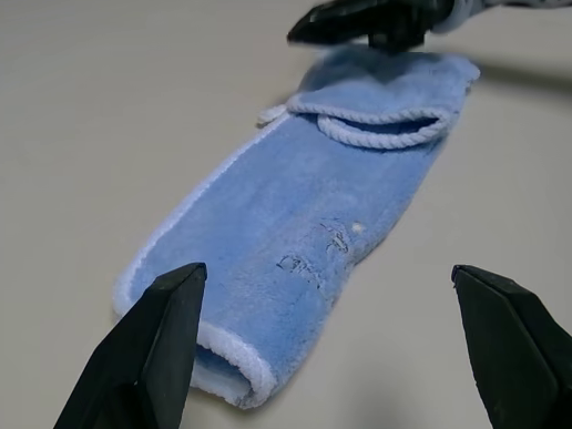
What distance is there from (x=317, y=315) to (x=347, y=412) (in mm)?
37

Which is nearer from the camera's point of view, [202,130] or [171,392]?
[171,392]

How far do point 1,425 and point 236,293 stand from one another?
0.098 metres

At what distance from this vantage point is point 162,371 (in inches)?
3.22

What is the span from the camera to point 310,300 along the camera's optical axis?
0.167 m

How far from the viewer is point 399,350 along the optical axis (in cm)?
17.4

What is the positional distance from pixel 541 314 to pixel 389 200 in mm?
140

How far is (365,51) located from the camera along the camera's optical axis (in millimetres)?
327

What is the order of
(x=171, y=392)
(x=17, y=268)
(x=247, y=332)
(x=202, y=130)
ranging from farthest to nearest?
1. (x=202, y=130)
2. (x=17, y=268)
3. (x=247, y=332)
4. (x=171, y=392)

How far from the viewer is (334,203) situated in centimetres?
21.5

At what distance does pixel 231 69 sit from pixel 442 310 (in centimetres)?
26.5

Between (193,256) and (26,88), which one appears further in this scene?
(26,88)

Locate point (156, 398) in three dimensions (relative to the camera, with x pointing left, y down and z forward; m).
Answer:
(0.023, 0.033, 0.078)

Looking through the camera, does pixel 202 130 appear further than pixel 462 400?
Yes

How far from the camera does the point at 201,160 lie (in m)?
0.272

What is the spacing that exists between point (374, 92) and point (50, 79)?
265 mm

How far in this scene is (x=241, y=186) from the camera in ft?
0.738

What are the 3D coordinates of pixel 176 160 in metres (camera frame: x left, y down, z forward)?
(0.068, -0.034, 0.273)

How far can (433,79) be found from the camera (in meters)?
0.297

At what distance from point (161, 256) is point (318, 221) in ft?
0.238

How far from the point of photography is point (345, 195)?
0.221m

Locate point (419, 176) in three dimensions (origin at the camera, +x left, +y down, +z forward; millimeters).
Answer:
(-75, -21, 245)

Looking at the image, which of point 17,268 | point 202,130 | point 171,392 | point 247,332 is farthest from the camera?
point 202,130
